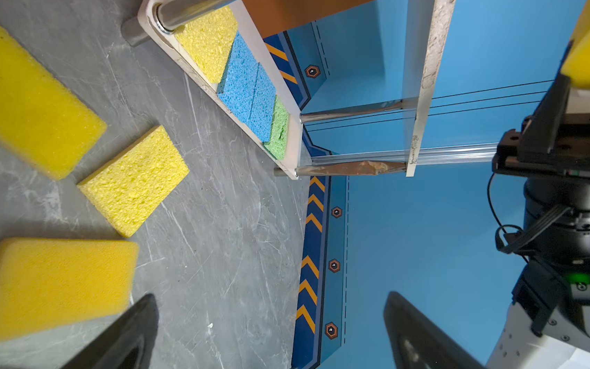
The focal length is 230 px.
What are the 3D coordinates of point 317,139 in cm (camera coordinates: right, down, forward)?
(8.7, -17.6, 97.9)

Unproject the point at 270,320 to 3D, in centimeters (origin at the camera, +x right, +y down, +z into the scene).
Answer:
(-7.0, 33.9, 63.4)

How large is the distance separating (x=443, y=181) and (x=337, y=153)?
0.396 meters

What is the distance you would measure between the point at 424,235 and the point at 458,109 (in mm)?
395

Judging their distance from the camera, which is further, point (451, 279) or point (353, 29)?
point (451, 279)

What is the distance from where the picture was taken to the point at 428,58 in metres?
0.254

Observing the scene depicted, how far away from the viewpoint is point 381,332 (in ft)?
2.590

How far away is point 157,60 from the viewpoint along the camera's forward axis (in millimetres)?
310

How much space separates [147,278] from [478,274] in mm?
893

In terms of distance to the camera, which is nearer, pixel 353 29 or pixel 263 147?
pixel 263 147

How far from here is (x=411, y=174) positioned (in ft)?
1.807

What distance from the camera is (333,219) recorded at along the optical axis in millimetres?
984

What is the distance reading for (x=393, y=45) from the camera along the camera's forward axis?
59.2cm

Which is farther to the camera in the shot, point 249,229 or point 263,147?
point 249,229

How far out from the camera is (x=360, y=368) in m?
0.769

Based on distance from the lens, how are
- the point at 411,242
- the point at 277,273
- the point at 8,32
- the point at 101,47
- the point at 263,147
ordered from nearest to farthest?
1. the point at 8,32
2. the point at 101,47
3. the point at 263,147
4. the point at 277,273
5. the point at 411,242

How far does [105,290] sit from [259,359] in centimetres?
46.7

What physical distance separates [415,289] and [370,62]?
2.187ft

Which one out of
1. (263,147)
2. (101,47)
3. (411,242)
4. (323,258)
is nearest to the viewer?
(101,47)

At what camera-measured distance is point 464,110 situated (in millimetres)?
755

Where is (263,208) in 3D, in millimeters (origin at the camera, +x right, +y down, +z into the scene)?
(-84, 58, 604)

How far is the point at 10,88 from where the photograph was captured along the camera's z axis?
163 millimetres

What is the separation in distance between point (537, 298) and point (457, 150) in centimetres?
73.4
